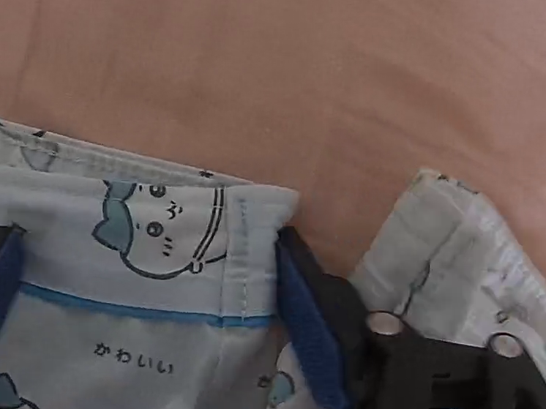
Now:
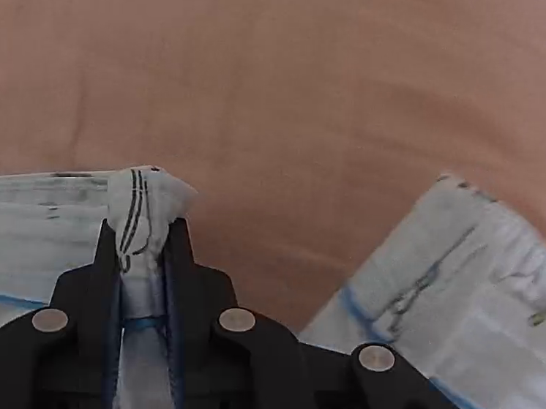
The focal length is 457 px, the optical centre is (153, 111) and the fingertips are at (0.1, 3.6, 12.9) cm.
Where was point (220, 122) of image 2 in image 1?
[195, 71]
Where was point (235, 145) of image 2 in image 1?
[209, 97]
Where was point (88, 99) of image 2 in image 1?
[43, 27]
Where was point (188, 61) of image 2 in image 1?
[164, 2]
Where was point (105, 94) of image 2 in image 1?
[64, 24]
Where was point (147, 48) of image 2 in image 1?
out of view
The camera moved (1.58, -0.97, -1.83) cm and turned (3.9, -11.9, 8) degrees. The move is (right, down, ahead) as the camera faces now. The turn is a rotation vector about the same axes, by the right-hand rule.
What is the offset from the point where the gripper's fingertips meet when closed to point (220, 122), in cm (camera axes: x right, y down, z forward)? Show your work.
In image 1: (195, 71)
Lens distortion: small
Corrected for the turn = (195, 71) rotated by (-3.9, 11.9, -8) degrees = (289, 89)
Parallax in x = 289 − 220 = 69 px
Pixels from centre = 289 − 153 = 136 px
Depth = (focal length × move right − pixels from centre × move ahead) ÷ parallax = (457 × 1.58 − 136 × (-1.83)) ÷ 69 = (722.06 − (-248.88)) ÷ 69 = 970.94 ÷ 69 = 14.1 cm
Right of the camera = (x − centre x) × depth ÷ focal length = (220 − 153) × 14.1 ÷ 457 = 2.1 cm
Down from the camera = (y − centre y) × depth ÷ focal length = (122 − 111) × 14.1 ÷ 457 = 0.3 cm
From the fingertips = (right, down, depth) − fingertips = (2.1, 0.3, 14.1) − (0.1, 3.6, 12.9) = (2.0, -3.3, 1.2) cm
Between the fingers? no
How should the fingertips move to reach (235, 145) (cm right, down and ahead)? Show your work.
In image 1: (209, 97)
Lens distortion: small
Corrected for the turn = (209, 97) rotated by (-3.9, 11.9, -8) degrees = (309, 113)
Parallax in x = 309 − 235 = 74 px
Pixels from centre = 309 − 153 = 156 px
Depth = (focal length × move right − pixels from centre × move ahead) ÷ parallax = (457 × 1.58 − 156 × (-1.83)) ÷ 74 = (722.06 − (-285.48)) ÷ 74 = 1007.54 ÷ 74 = 13.6 cm
Right of the camera = (x − centre x) × depth ÷ focal length = (235 − 153) × 13.6 ÷ 457 = 2.4 cm
Down from the camera = (y − centre y) × depth ÷ focal length = (145 − 111) × 13.6 ÷ 457 = 1.0 cm
From the fingertips = (right, down, depth) − fingertips = (2.4, 1.0, 13.6) − (0.1, 3.6, 12.9) = (2.3, -2.6, 0.7) cm
Between the fingers? no
